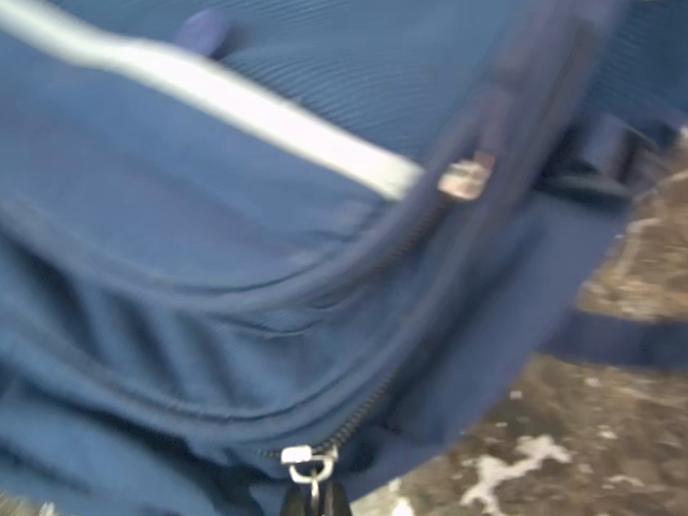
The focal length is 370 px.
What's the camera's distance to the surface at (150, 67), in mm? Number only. 93
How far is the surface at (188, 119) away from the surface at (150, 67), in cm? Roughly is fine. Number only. 2
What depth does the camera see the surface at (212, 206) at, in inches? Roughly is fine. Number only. 3
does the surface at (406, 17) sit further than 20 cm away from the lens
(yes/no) No
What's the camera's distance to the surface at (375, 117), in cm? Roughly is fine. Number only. 9
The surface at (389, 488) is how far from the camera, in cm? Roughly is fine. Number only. 18
